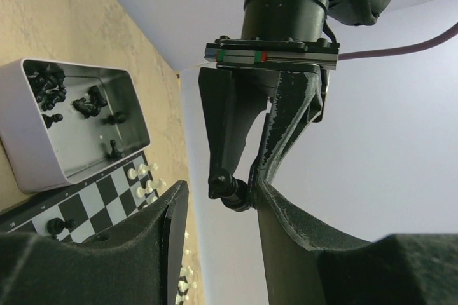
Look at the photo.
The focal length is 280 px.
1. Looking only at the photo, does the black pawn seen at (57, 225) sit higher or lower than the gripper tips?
Lower
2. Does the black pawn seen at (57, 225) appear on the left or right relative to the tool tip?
Left
